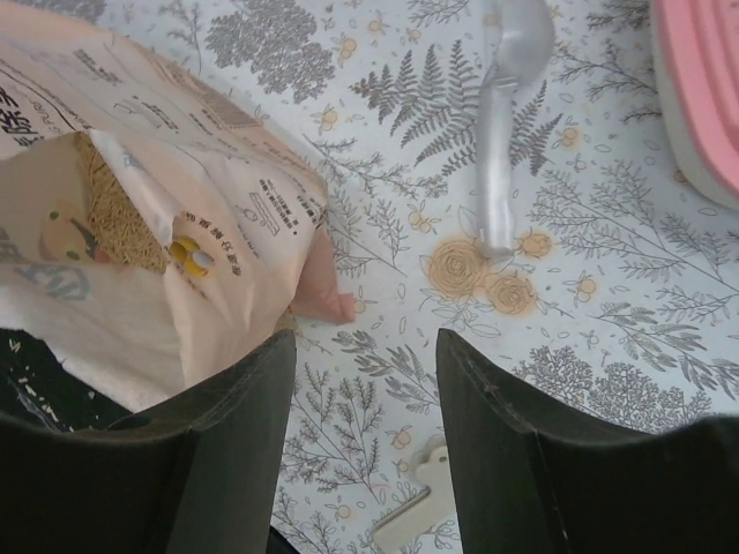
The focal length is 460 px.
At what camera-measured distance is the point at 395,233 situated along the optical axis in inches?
13.25

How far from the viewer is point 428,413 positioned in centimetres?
32.1

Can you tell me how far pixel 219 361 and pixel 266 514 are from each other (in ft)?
0.256

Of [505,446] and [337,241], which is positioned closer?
[505,446]

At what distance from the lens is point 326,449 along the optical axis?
0.331 metres

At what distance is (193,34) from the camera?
0.381 metres

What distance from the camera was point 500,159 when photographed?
0.967ft

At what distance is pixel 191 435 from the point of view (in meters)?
0.065

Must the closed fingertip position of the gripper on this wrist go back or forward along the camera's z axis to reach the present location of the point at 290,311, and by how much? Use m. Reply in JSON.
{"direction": "forward", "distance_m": 0.173}

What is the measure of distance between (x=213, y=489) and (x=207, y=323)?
106 millimetres

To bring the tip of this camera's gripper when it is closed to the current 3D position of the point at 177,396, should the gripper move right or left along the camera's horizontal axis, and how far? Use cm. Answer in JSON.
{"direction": "left", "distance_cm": 3.7}

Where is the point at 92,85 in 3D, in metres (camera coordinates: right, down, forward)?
(-0.136, -0.096, 0.220)

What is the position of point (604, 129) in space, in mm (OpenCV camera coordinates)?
(165, -107, 317)

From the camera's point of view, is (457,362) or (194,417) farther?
(457,362)

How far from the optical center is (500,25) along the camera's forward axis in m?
0.335

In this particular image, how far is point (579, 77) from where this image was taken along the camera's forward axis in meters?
0.323

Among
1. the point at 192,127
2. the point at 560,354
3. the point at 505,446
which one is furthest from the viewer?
the point at 560,354

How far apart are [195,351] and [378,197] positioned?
209 mm

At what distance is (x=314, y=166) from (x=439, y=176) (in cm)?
9.6

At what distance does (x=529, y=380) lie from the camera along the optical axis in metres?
0.312

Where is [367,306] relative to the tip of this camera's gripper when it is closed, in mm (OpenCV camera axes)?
(0, -1, 186)

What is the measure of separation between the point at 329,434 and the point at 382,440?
39 millimetres

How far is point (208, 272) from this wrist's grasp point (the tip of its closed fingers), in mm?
68

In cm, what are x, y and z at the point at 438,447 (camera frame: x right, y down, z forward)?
(4.7, 11.3, 30.9)

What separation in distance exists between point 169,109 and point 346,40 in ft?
0.579

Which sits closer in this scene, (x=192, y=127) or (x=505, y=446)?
(x=505, y=446)

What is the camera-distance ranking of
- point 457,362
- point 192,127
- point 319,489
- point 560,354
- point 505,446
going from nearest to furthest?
point 505,446 < point 457,362 < point 192,127 < point 560,354 < point 319,489
